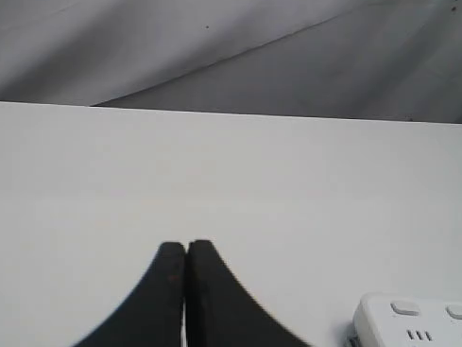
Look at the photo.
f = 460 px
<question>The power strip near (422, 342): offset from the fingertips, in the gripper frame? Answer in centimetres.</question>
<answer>right 15.4 centimetres, then down 14.2 centimetres, then forward 14.7 centimetres</answer>
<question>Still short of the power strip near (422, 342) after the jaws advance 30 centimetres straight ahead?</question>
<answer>no</answer>
